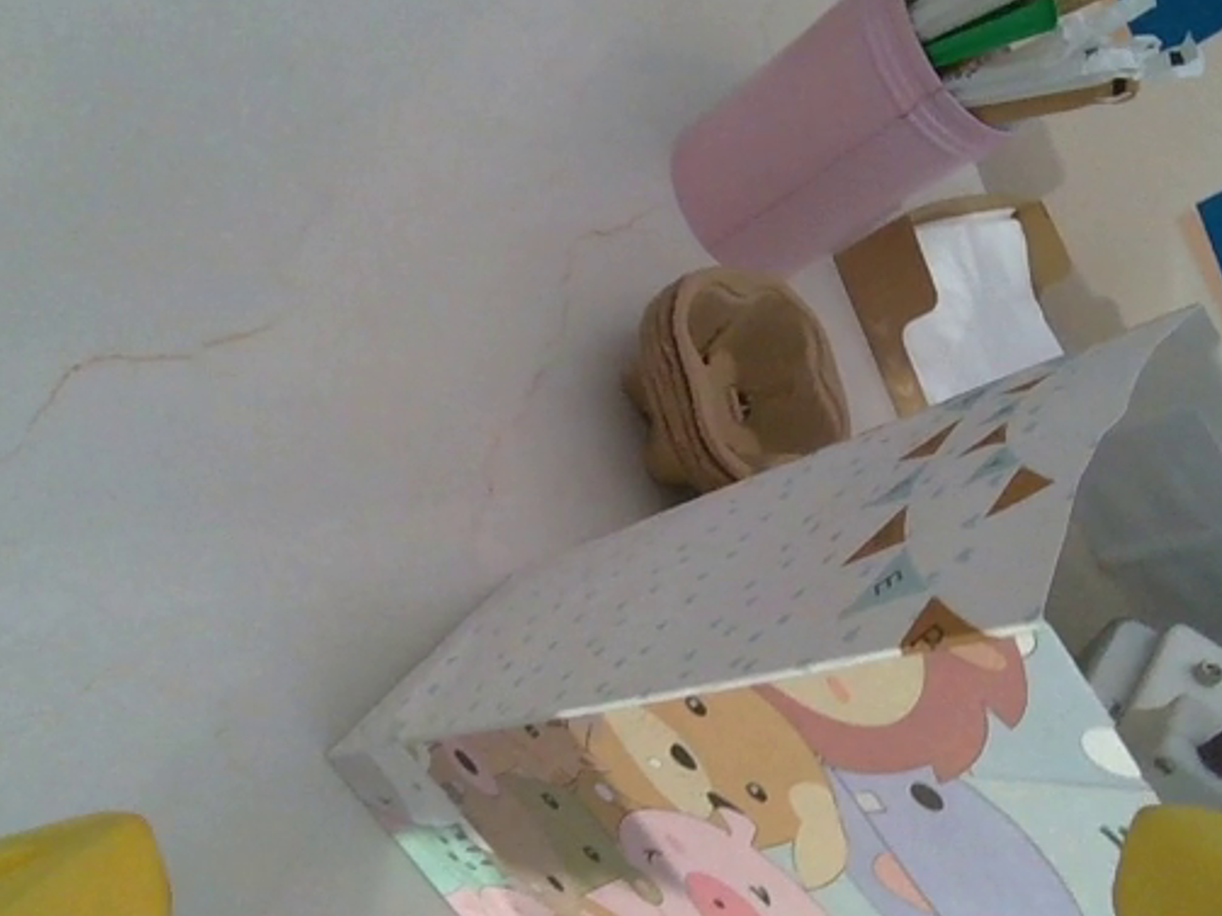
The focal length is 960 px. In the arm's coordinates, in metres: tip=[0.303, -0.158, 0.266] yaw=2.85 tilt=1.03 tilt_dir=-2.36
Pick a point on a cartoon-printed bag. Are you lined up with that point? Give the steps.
Cartoon-printed bag: pixel (771, 783)
Spot straight below the gripper: (104, 894)
Gap right in the image: about 0.080 m
Gap up in the image: about 0.018 m
Image right, in the arm's axes = (cos(yaw), sin(yaw)) = (cos(2.85), sin(2.85)) = (-0.958, 0.287)
Image up, in the arm's axes = (-sin(yaw), cos(yaw)) = (-0.287, -0.958)
Move = gap right * image right + gap up * image up = 0.080 * (-0.958, 0.287) + 0.018 * (-0.287, -0.958) = (-0.082, 0.006) m
Goal = tip + move = (0.303, -0.158) + (-0.082, 0.006) = (0.221, -0.152) m
Length of the move = sqrt((-0.082)^2 + 0.006^2) = 0.082 m
Lined up (within 0.02 m)? 0.082 >= 0.02, so no
